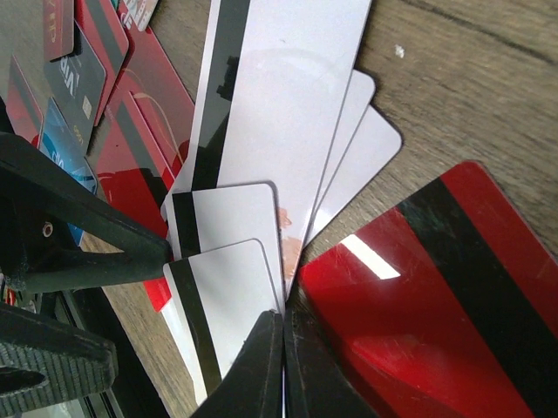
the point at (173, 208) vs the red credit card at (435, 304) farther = point at (173, 208)
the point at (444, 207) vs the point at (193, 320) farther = point at (193, 320)
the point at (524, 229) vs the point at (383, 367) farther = point at (383, 367)
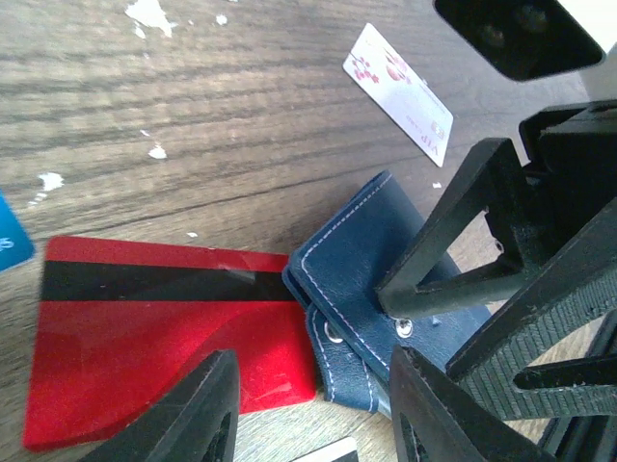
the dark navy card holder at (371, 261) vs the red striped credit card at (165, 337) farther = dark navy card holder
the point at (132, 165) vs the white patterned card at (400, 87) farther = white patterned card at (400, 87)
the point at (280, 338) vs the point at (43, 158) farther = point at (280, 338)
